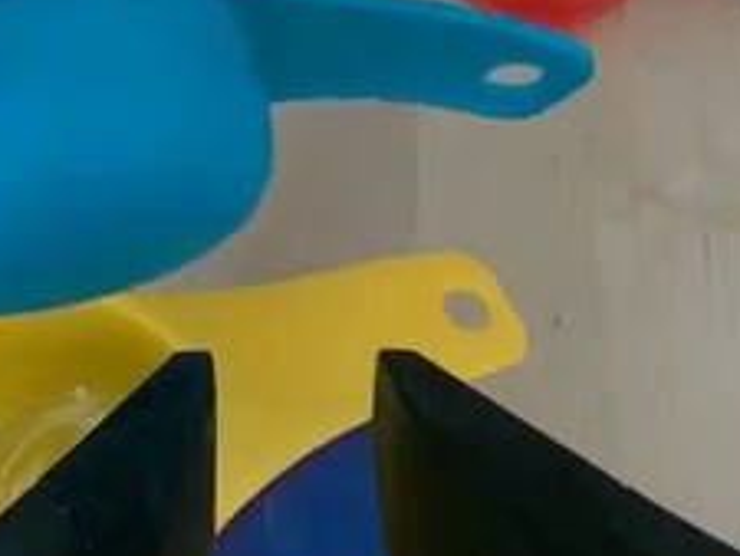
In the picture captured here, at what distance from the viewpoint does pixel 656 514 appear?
0.253 ft

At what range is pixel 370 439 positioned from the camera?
0.694ft

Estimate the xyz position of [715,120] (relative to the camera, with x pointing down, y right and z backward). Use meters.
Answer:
(-0.045, 0.095, -0.317)

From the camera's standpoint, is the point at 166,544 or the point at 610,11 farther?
the point at 610,11

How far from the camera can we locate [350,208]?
0.302 meters

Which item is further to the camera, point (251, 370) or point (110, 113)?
point (251, 370)

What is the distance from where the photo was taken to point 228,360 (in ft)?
0.701

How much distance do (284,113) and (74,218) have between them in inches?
7.28

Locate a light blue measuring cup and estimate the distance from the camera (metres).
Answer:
(67, 126), 0.130 metres

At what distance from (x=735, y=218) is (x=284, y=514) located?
16.3cm

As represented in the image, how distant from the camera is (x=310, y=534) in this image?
0.666 ft

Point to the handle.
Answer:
(425,47)

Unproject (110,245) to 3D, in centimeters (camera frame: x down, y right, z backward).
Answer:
(-0.4, -3.5, -13.8)

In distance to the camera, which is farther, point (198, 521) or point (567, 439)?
point (567, 439)

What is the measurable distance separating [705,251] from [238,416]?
15.0 centimetres

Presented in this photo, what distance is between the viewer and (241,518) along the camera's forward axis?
7.95 inches

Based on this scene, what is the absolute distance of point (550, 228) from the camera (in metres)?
0.301

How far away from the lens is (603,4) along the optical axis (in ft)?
1.059

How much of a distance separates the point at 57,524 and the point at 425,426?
0.109 feet
